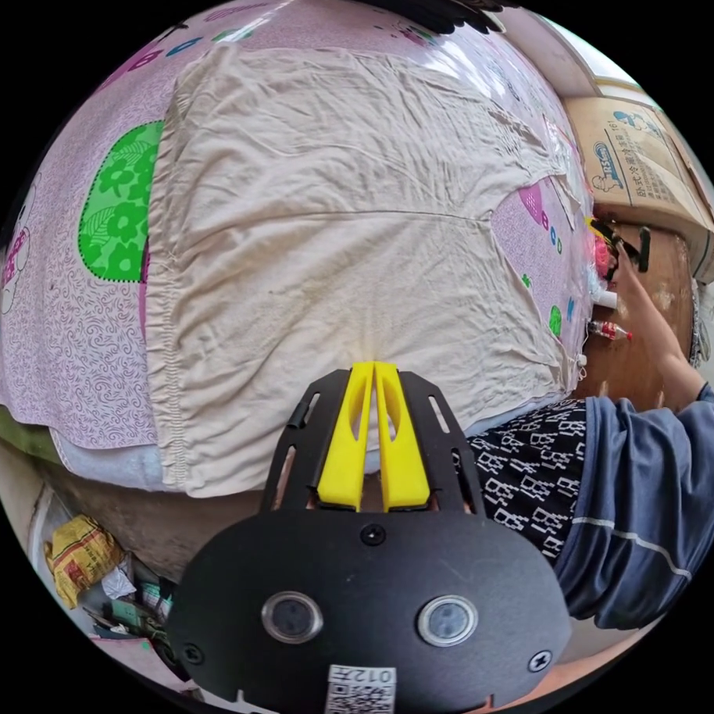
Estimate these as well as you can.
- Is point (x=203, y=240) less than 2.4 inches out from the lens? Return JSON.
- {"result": false}
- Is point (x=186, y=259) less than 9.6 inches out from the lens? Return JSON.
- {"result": true}
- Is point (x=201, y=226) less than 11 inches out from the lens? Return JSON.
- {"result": true}
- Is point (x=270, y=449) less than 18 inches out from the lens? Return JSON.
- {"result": true}
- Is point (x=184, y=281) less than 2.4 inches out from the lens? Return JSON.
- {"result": false}
